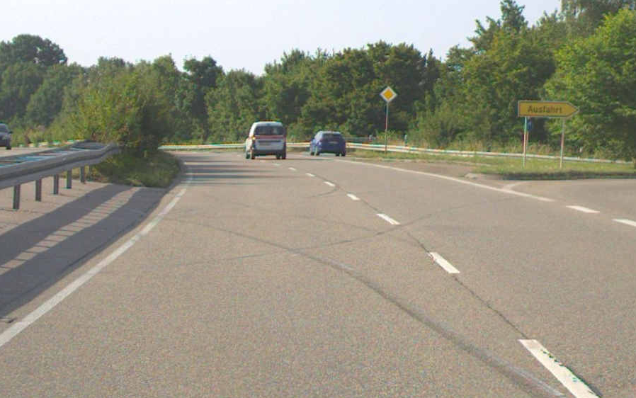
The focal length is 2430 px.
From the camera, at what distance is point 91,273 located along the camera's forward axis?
2402cm

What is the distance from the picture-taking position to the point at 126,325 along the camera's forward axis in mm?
18177

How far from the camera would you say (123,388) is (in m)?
13.9

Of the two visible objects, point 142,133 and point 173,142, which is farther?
point 173,142

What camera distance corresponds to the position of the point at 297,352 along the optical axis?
16058 millimetres

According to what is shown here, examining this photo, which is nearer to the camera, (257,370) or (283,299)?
(257,370)

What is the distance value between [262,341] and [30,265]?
8141 mm

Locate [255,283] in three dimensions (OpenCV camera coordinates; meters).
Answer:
(-0.59, 0.78, 22.69)

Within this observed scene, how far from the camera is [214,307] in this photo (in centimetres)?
1972

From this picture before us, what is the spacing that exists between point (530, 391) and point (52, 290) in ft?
28.4

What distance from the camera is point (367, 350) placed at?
1629 cm

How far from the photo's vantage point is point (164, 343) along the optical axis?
16630 mm

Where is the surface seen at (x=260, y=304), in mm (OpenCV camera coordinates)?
(-477, 864, 20019)

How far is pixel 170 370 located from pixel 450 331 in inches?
134

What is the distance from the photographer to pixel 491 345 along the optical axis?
1652cm

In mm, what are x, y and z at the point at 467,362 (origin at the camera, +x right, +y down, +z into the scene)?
(950, 1031, 15376)

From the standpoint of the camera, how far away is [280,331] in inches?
692

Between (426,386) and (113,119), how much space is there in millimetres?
49130

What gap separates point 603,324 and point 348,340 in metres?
2.44

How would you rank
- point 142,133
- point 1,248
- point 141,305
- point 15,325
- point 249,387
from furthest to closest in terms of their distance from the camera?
point 142,133, point 1,248, point 141,305, point 15,325, point 249,387

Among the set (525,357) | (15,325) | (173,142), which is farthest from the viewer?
(173,142)

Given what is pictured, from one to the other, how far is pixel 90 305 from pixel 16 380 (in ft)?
18.1
